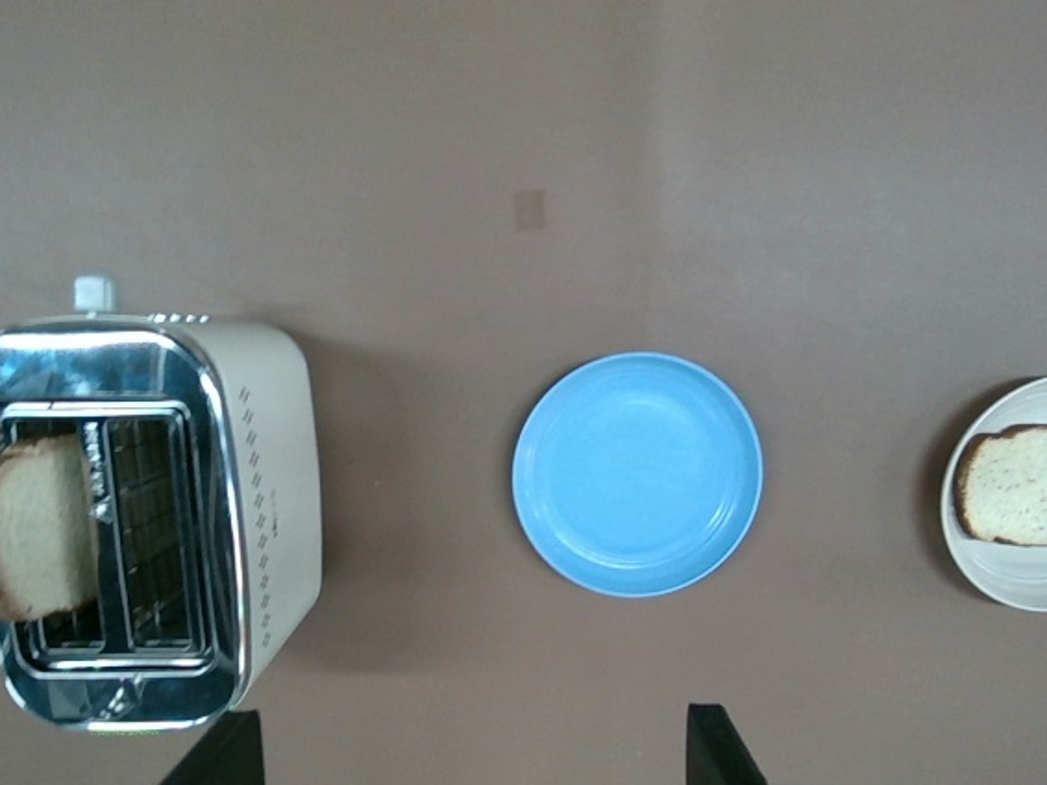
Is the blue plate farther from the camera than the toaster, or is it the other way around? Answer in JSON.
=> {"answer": "blue plate"}
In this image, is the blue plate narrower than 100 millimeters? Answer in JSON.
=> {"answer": false}
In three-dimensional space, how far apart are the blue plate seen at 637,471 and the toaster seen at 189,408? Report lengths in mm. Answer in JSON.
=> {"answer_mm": 338}
